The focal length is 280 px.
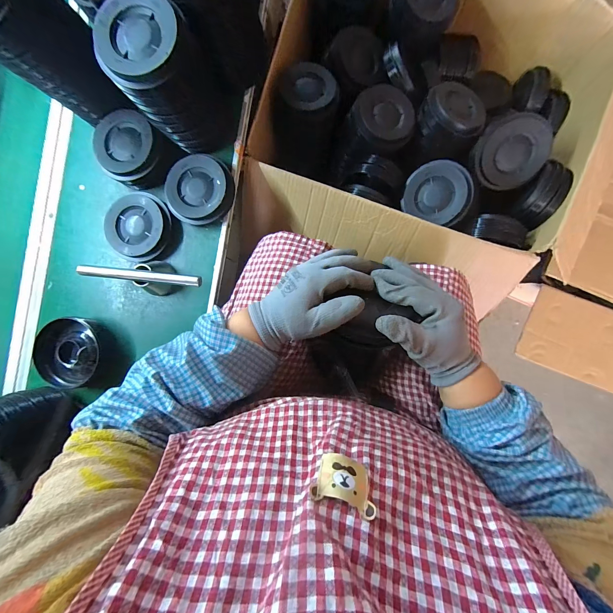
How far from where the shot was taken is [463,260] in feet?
1.71

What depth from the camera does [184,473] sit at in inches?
8.71

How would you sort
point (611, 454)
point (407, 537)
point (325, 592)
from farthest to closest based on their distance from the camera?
1. point (611, 454)
2. point (407, 537)
3. point (325, 592)

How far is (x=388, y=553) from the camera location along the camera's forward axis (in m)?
0.18

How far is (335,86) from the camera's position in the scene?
551mm

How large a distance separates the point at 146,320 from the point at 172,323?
0.05 m

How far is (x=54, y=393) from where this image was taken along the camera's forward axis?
0.50m

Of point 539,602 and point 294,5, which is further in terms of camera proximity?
point 294,5

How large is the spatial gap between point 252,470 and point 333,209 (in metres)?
0.46

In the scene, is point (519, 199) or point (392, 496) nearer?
point (392, 496)

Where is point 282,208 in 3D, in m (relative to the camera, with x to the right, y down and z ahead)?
(-0.049, -0.203, 0.579)

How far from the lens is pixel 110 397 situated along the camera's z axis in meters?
0.28

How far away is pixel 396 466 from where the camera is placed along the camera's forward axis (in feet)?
0.73

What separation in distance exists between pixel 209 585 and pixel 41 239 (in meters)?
0.65

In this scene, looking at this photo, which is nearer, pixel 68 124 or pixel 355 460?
pixel 355 460

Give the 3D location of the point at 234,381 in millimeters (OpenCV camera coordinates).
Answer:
(-77, 81, 301)

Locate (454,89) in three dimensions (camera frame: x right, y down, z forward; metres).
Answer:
(0.275, -0.403, 0.522)

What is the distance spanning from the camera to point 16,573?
167 mm

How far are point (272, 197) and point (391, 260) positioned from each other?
322 mm

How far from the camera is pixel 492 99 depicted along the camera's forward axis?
66.2 cm

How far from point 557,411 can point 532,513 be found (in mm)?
1301

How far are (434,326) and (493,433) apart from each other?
0.12m

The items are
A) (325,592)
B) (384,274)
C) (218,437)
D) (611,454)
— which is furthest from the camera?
(611,454)
